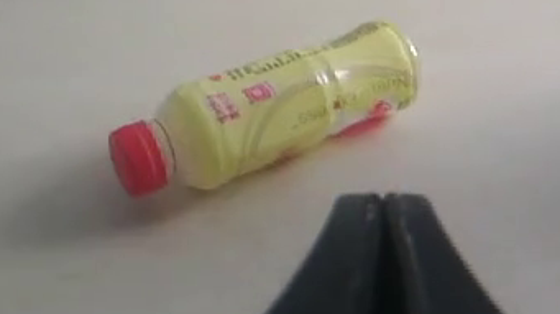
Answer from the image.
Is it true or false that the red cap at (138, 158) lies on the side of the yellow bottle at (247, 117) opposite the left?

false

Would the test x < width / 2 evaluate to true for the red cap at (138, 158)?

yes

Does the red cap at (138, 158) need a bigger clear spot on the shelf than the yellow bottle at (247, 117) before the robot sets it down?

no

